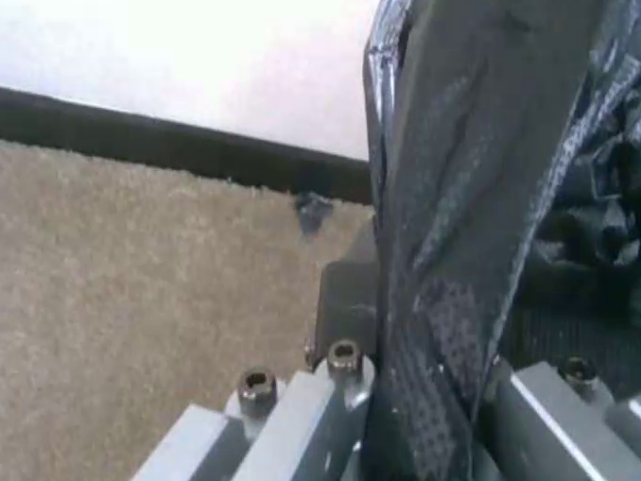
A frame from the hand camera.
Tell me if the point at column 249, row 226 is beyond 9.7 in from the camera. Yes.
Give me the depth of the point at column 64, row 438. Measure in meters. 0.413 m.
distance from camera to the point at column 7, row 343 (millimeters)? 432 mm.
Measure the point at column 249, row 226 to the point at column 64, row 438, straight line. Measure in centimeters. 22.7 cm.
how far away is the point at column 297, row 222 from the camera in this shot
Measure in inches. 21.5 in.
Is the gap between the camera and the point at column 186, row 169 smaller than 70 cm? Yes.
